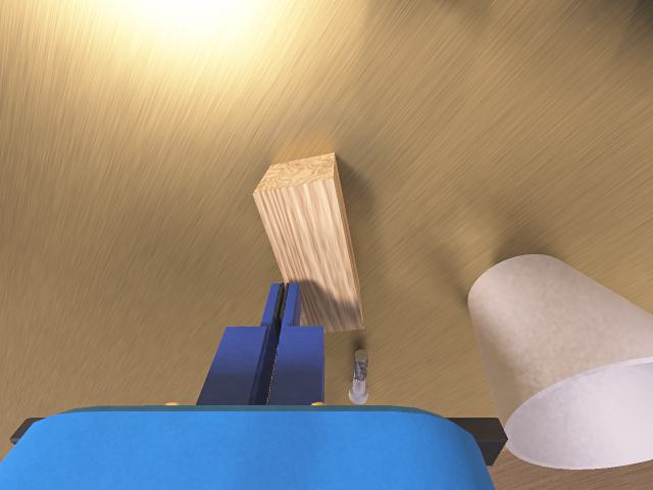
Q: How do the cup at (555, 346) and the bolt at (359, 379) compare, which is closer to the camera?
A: the cup
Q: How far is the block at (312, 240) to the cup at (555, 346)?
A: 10.4 centimetres
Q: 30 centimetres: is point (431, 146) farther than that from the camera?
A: nope
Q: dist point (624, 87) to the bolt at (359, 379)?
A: 21.5 centimetres
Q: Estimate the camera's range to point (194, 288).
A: 19.0 centimetres
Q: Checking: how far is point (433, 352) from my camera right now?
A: 21.6 centimetres
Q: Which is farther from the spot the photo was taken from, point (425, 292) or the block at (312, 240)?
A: point (425, 292)
